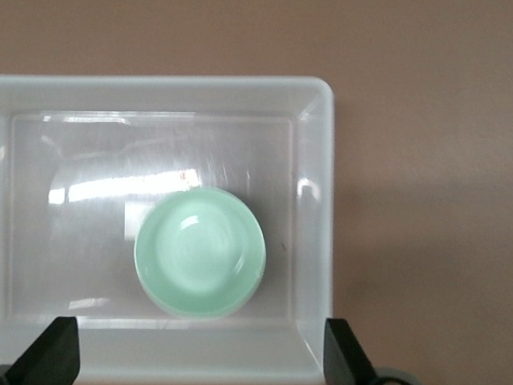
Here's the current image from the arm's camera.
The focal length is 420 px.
Does the width of the bowl exceed 8 inches?
No
